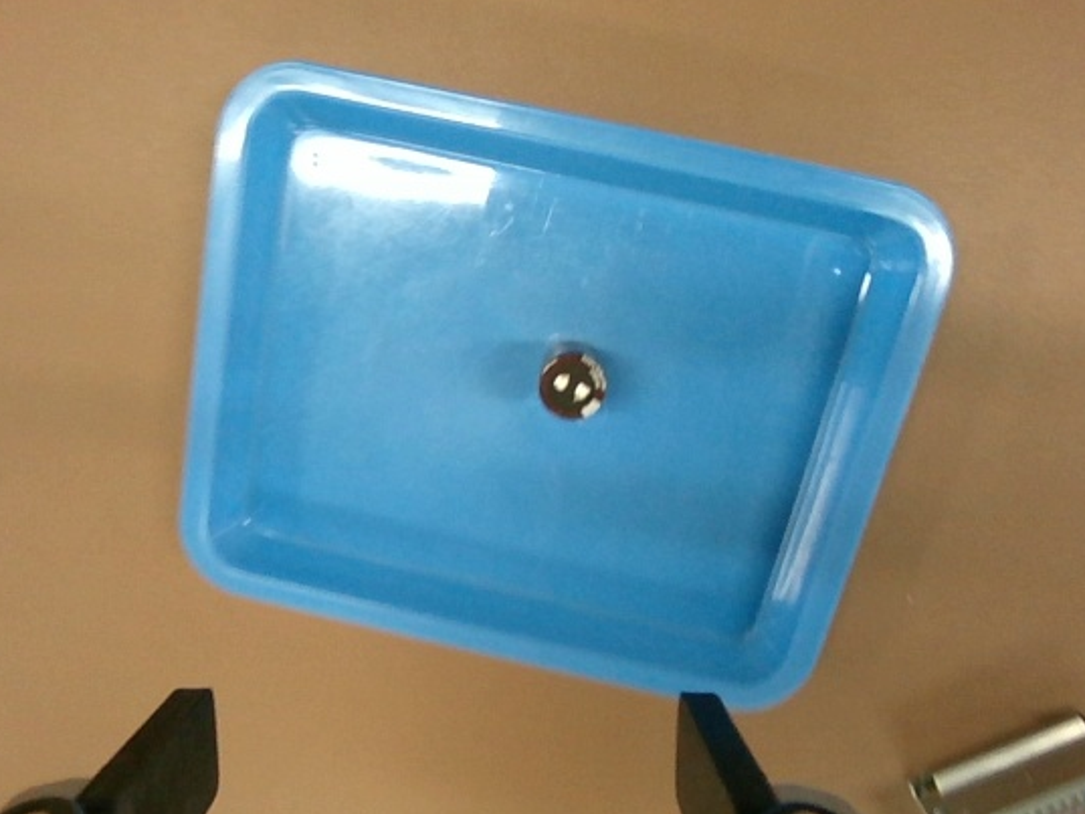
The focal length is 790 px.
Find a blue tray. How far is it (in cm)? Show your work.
Location: (415, 243)
Edge pixels: (200, 316), (886, 460)
Size in the image = sqrt((886 - 200)^2 + (460 - 316)^2) = 701 px
True size: about 33.7 cm
Depth = focal length * true size / size in the image = 790 * 33.7 / 701 = 38.0 cm
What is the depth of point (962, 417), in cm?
38.7
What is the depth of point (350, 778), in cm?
47.6
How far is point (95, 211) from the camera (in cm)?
40.0
